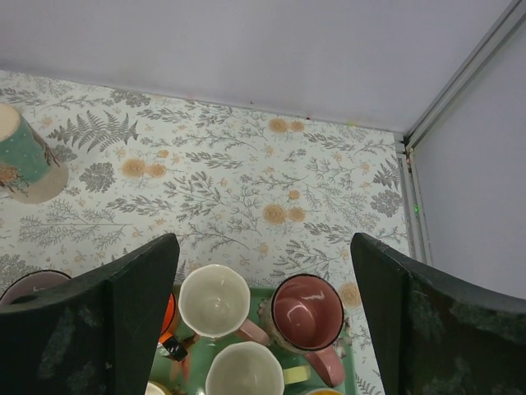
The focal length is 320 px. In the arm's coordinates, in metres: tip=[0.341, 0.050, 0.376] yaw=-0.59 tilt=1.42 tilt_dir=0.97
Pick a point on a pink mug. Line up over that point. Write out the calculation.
Pink mug: at (305, 310)
Spot straight below the gripper: (239, 335)
Error right in the picture ≈ 0.099 m
Error up in the picture ≈ 0.050 m
Picture right, in the arm's axes = (cos(yaw), sin(yaw)) = (cos(-0.59), sin(-0.59)) = (0.831, -0.556)
Picture up, in the arm's axes = (-sin(yaw), cos(yaw)) = (0.556, 0.831)
Move = error right × picture right + error up × picture up = 0.099 × (0.831, -0.556) + 0.050 × (0.556, 0.831) = (0.110, -0.013) m
Target = tip + move = (0.341, 0.050) + (0.110, -0.013) = (0.451, 0.037) m
Distance to move = √(0.110² + (-0.013)²) = 0.111 m
Already lined up (within 0.02 m)? 0.111 ≥ 0.02, so no
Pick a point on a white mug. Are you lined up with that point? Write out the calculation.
White mug: at (213, 301)
Spot straight below the gripper: (239, 335)
Error right in the picture ≈ -0.035 m
Error up in the picture ≈ 0.047 m
Picture right, in the arm's axes = (cos(yaw), sin(yaw)) = (cos(-0.59), sin(-0.59)) = (0.831, -0.556)
Picture up, in the arm's axes = (-sin(yaw), cos(yaw)) = (0.556, 0.831)
Move = error right × picture right + error up × picture up = -0.035 × (0.831, -0.556) + 0.047 × (0.556, 0.831) = (-0.003, 0.059) m
Target = tip + move = (0.341, 0.050) + (-0.003, 0.059) = (0.338, 0.109) m
Distance to move = √((-0.003)² + 0.059²) = 0.059 m
Lined up (within 0.02 m)? 0.059 ≥ 0.02, so no
